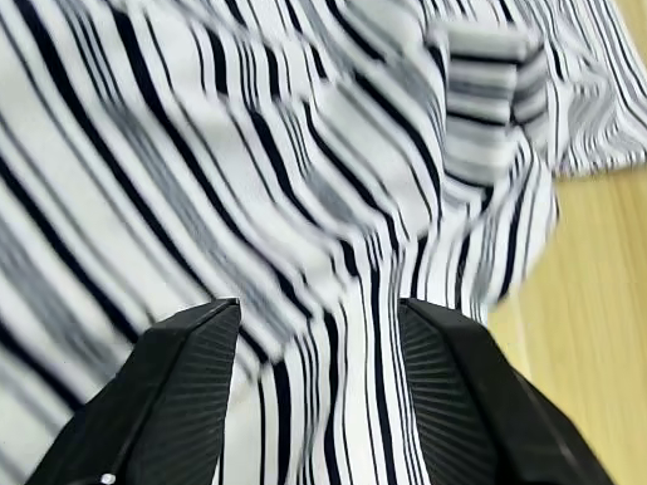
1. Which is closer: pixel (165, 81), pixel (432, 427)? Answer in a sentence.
Between pixel (165, 81) and pixel (432, 427), the one that comes first in depth is pixel (432, 427).
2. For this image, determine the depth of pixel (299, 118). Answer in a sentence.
The distance between the camera and pixel (299, 118) comes out to 16.0 cm.
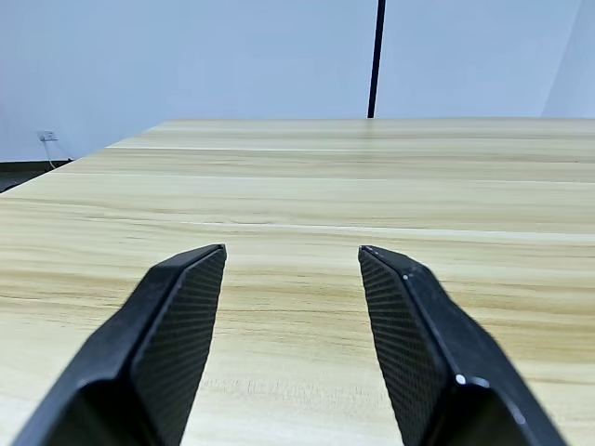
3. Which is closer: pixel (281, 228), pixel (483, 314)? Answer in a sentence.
Between pixel (281, 228) and pixel (483, 314), the one that comes first in depth is pixel (483, 314).
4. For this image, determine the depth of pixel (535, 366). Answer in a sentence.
The distance between the camera and pixel (535, 366) comes out to 14.8 cm.
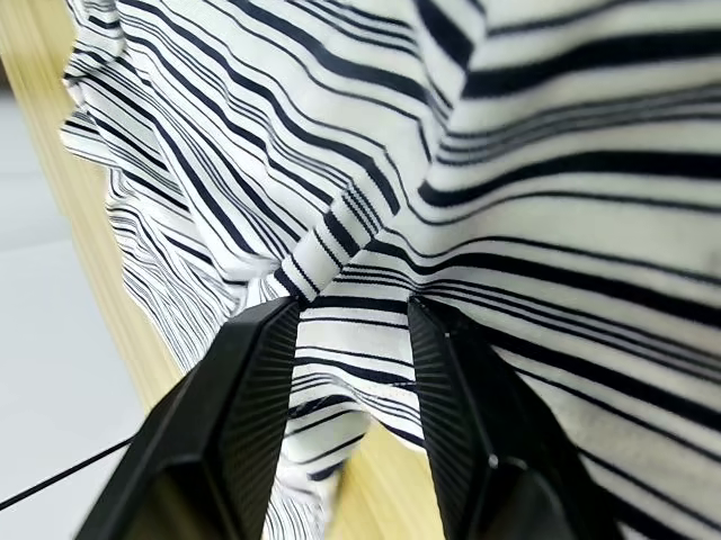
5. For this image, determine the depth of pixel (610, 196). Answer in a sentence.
The distance between the camera and pixel (610, 196) comes out to 6.2 cm.
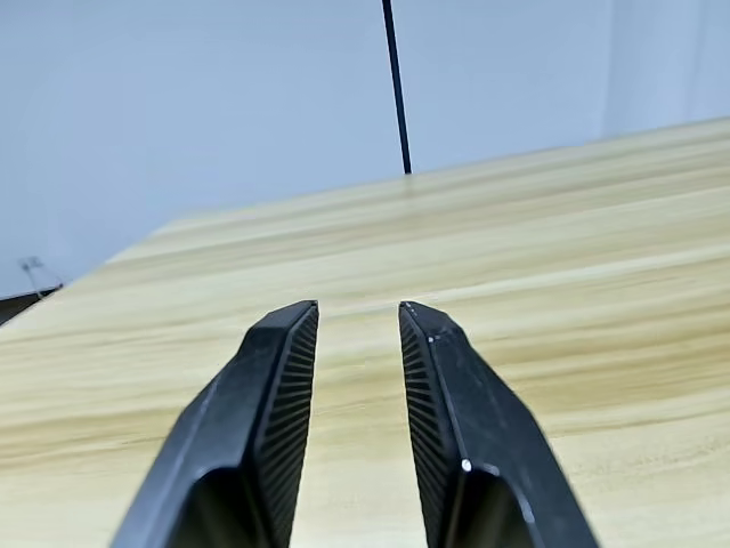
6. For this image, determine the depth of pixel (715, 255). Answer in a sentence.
The distance between the camera and pixel (715, 255) comes out to 27.4 cm.
